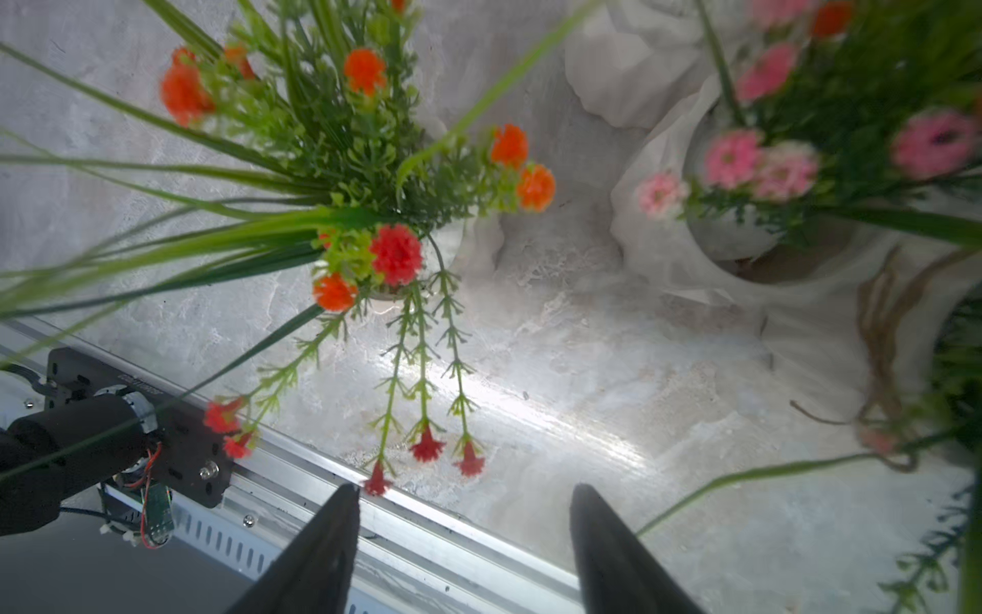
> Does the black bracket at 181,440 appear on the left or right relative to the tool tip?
left
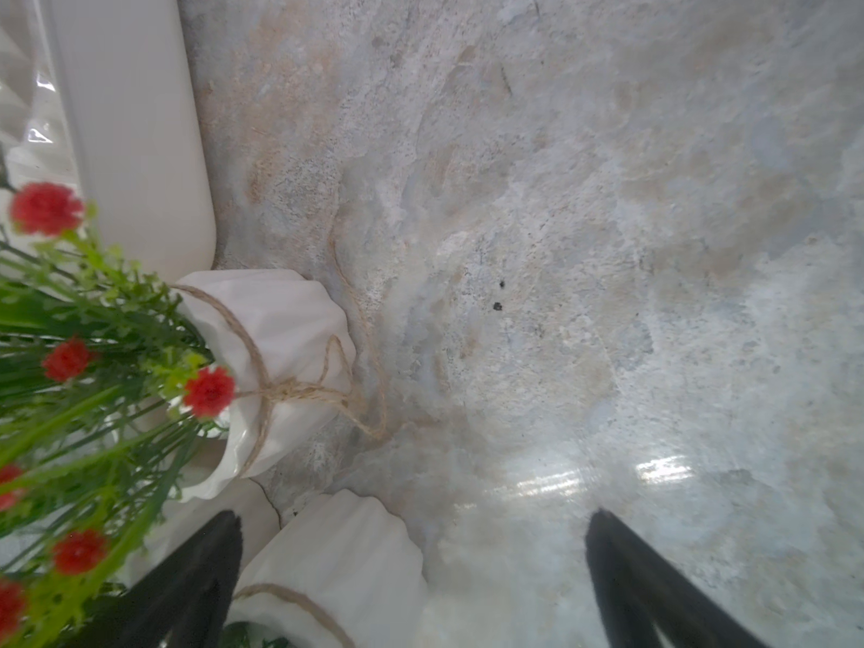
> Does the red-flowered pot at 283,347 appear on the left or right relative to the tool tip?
left
